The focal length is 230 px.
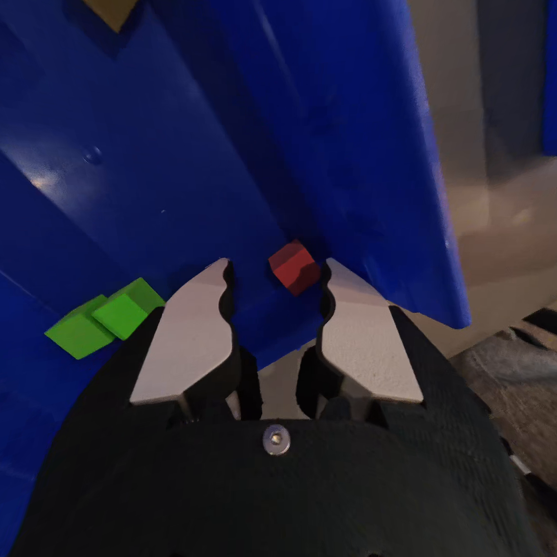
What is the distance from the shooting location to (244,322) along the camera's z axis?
176 millimetres

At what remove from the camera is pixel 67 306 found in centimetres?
15.9

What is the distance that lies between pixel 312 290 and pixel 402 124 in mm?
110

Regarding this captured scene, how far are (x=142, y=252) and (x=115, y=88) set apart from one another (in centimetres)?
8.7

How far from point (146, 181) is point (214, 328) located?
0.357 ft

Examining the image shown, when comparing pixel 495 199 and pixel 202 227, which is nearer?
pixel 202 227

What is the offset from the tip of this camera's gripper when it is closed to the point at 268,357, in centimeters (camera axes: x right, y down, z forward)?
(-0.5, 5.9, 0.4)

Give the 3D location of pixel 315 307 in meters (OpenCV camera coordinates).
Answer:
(0.023, 0.018, 0.148)

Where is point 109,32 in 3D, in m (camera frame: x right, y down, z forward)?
(-0.080, -0.116, 0.111)

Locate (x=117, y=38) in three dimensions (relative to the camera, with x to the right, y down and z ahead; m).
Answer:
(-0.077, -0.115, 0.112)

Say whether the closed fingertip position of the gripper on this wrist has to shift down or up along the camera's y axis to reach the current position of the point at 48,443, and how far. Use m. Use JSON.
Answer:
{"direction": "down", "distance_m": 0.099}

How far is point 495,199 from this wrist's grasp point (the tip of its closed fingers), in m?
0.184

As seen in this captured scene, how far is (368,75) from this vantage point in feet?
0.196

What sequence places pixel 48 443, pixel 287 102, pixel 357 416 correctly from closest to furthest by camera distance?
pixel 357 416
pixel 287 102
pixel 48 443

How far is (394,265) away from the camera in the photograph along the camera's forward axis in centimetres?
10.4

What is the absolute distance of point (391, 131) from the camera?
0.209 feet

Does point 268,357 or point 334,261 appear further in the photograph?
point 268,357

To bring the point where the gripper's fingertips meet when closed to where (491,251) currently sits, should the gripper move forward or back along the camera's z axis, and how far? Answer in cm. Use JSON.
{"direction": "forward", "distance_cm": 6.1}

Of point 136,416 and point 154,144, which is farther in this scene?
point 154,144

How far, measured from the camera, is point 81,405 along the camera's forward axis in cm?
5.9

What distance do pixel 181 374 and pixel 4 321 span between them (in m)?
0.145

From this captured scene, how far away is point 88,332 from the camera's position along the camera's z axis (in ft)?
0.462

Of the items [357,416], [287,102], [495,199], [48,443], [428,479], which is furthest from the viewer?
[495,199]

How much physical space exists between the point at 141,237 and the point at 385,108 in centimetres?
14.6

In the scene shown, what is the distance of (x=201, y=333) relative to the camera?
80 mm

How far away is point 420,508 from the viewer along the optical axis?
1.59 inches

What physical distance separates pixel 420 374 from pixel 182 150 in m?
0.155
